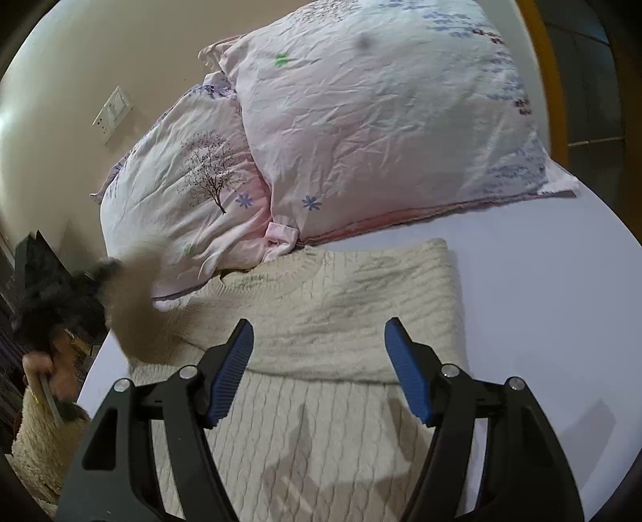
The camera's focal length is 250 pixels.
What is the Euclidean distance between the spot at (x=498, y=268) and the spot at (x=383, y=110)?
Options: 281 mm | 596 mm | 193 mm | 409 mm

193 mm

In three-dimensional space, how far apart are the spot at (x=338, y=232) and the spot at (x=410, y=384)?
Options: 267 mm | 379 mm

267 mm

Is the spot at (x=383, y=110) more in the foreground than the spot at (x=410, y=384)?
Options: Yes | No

No

